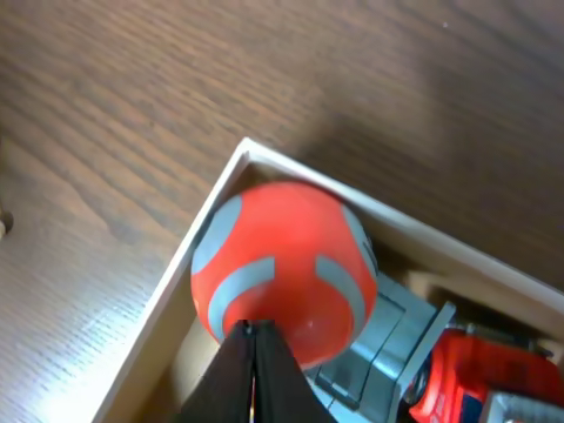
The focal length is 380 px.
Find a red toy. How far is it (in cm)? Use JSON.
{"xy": [479, 366], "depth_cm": 15.8}
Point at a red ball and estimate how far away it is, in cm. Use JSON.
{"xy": [283, 266], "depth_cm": 10.1}
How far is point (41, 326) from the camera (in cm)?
22.0
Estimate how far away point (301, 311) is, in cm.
9.9
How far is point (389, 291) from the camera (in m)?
0.147
